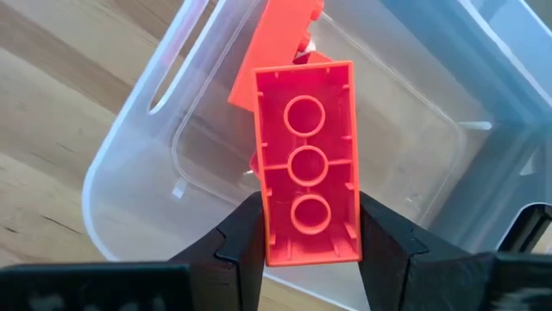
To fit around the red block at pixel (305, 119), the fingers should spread 3.2 centimeters.
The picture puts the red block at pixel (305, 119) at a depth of 9.3 centimeters.
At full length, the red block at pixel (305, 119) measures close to 6.3 centimeters.
